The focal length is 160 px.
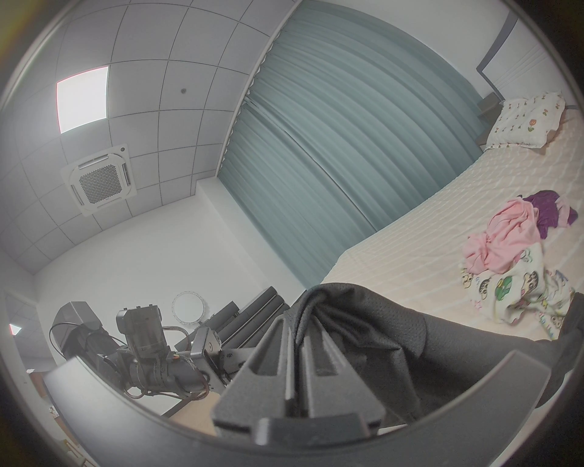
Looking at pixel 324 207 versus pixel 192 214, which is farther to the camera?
pixel 192 214

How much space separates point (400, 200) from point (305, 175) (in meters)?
1.11

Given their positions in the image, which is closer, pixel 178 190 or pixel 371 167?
pixel 371 167

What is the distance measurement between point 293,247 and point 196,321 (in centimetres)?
187.1

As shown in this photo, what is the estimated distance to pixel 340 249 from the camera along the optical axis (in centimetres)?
201.3

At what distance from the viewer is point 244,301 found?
7.992 feet

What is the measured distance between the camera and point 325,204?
1.88 metres

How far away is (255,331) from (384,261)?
197.8 centimetres

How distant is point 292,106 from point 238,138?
1.12 meters

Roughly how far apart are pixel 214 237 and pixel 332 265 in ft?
6.90

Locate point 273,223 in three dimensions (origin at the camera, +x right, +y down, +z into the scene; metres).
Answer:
(-0.300, -0.174, 2.574)

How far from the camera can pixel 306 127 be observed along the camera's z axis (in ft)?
5.22

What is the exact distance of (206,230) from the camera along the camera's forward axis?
2.71 metres

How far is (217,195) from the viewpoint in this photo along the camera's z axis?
2.78m

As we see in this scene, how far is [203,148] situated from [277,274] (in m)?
2.46

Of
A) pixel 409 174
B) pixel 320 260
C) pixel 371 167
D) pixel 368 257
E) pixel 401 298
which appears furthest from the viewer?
pixel 320 260

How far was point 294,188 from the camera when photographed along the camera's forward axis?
2043mm

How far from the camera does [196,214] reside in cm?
275.0

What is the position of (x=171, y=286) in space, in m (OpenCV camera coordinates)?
(-1.816, 0.796, 1.963)

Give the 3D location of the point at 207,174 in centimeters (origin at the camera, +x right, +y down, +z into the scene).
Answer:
(-165.4, -117.6, 278.0)

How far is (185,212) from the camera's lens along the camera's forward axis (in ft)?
8.74

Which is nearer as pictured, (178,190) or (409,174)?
(409,174)

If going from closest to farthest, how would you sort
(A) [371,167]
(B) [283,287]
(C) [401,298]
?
(C) [401,298]
(A) [371,167]
(B) [283,287]
